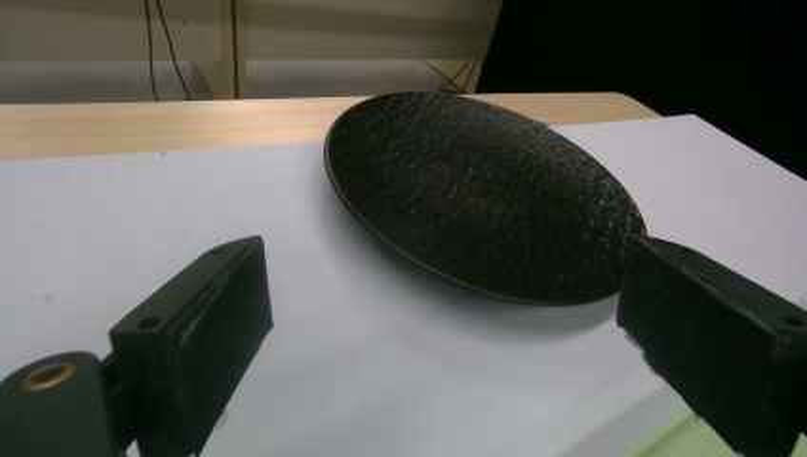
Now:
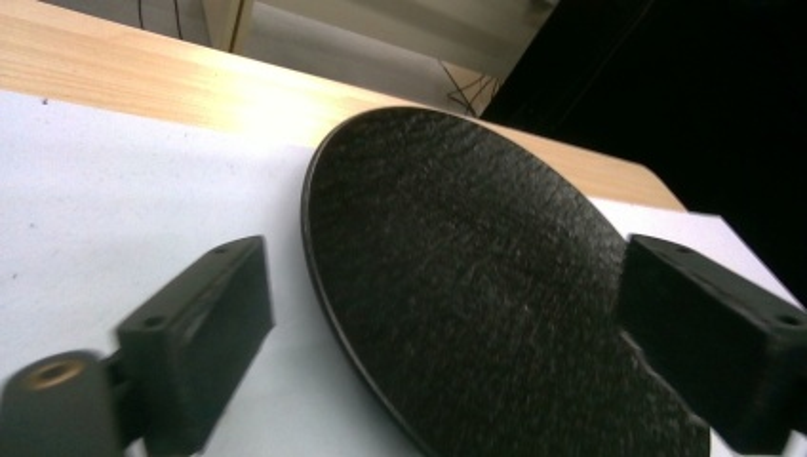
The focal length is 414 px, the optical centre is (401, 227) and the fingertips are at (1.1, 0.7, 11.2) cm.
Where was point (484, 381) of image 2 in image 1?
[471, 246]
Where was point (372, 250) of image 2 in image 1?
[378, 187]
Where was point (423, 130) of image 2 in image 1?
[398, 108]
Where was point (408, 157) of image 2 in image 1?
[391, 128]
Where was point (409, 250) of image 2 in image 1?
[405, 184]
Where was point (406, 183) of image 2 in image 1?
[393, 146]
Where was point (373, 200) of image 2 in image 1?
[373, 160]
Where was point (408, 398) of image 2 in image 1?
[418, 257]
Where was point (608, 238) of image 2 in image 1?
[566, 148]
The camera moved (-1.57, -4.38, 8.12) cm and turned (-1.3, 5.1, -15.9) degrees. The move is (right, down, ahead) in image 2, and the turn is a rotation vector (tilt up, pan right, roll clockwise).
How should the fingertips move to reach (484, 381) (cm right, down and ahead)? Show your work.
In image 1: (471, 246)
Lens distortion: small
Corrected for the turn = (471, 246) rotated by (1.3, -5.1, 15.9) degrees = (427, 250)
Disparity in y = 250 - 381 = -131 px
Pixels from centre = 250 - 227 = 23 px
Depth = (focal length × move down - pixels from centre × move ahead) / disparity = (414 × (-4.38) - 23 × 8.12) / (-131) = (-1813.32 - 186.76) / (-131) = -2000.08 / (-131) = 15.3 cm
Right of the camera = (x - centre x) × depth / focal length = (484 - 401) × 15.3 / 414 = 3.1 cm
Down from the camera = (y - centre y) × depth / focal length = (381 - 227) × 15.3 / 414 = 5.7 cm
From the fingertips = (right, down, depth) - fingertips = (3.1, 5.7, 15.3) - (1.1, 0.7, 11.2) = (2.0, 5.0, 4.1) cm
Between the fingers? no
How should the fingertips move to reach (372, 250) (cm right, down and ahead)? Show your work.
In image 1: (378, 187)
Lens distortion: small
Corrected for the turn = (378, 187) rotated by (1.3, -5.1, 15.9) degrees = (354, 167)
Disparity in y = 167 - 250 = -83 px
Pixels from centre = 167 - 227 = -60 px
Depth = (focal length × move down - pixels from centre × move ahead) / disparity = (414 × (-4.38) - (-60) × 8.12) / (-83) = (-1813.32 - (-487.2)) / (-83) = -1326.12 / (-83) = 16.0 cm
Right of the camera = (x - centre x) × depth / focal length = (372 - 401) × 16.0 / 414 = -1.1 cm
Down from the camera = (y - centre y) × depth / focal length = (250 - 227) × 16.0 / 414 = 0.9 cm
From the fingertips = (right, down, depth) - fingertips = (-1.1, 0.9, 16.0) - (1.1, 0.7, 11.2) = (-2.2, 0.2, 4.8) cm
Between the fingers? no
